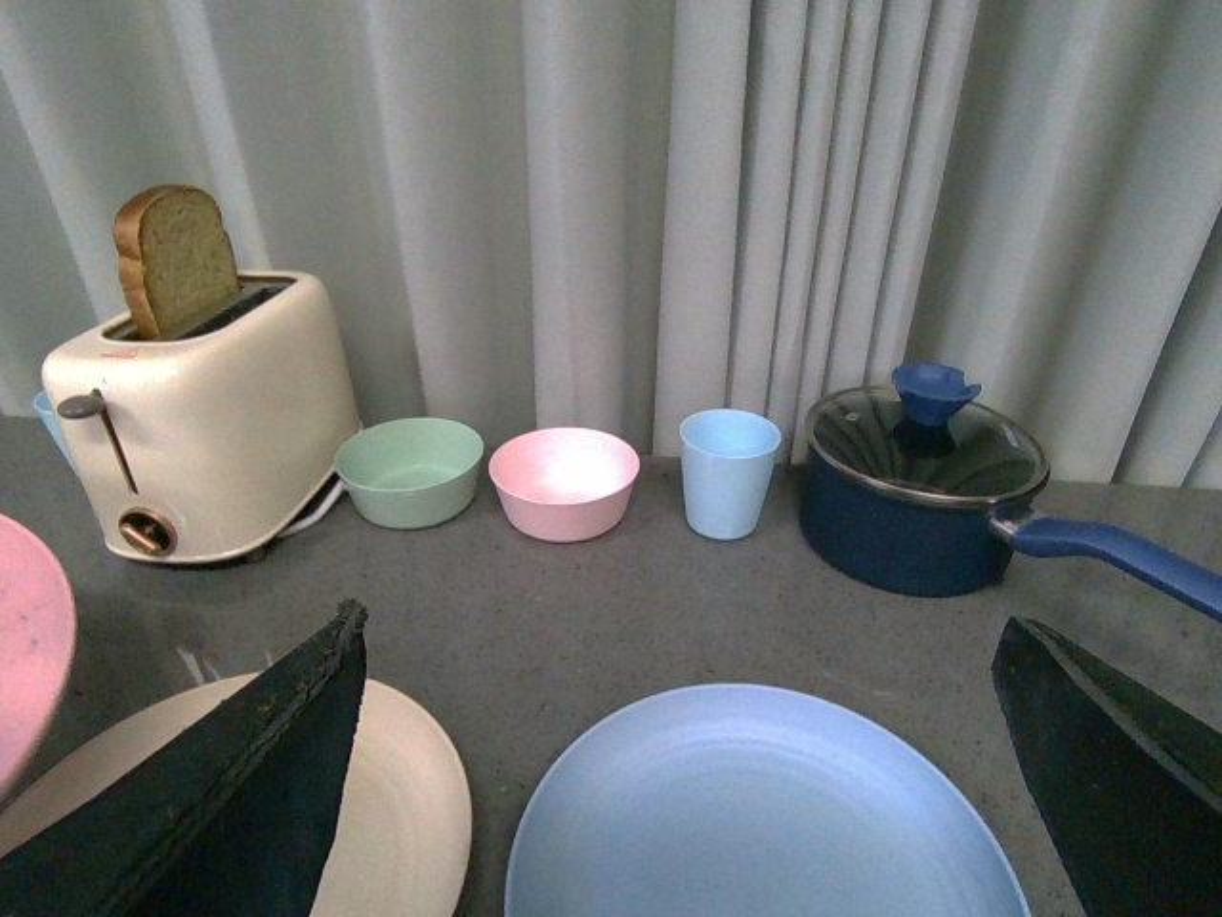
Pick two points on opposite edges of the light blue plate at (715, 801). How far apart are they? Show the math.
Real span ≈ 20.7 cm
Edge pixels: (531, 800), (965, 800)
Span in the image = 965 - 531 = 434 px
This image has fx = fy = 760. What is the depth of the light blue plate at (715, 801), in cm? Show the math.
Distance = focal length × real span / span in the image = 760 × 20.7 / 434 = 36.2 cm
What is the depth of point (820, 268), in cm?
57.9
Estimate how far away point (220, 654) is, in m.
0.475
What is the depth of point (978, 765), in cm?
41.1
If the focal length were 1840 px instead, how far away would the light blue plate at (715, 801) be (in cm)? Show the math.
Distance = focal length × real span / span in the image = 1840 × 20.7 / 434 = 87.8 cm
